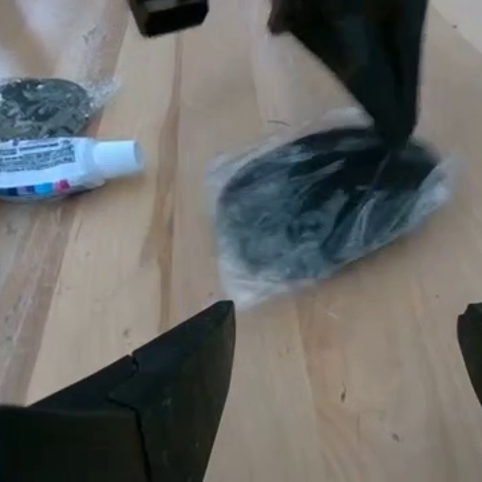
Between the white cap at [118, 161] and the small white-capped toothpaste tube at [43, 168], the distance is 33mm.
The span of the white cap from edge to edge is 21mm.
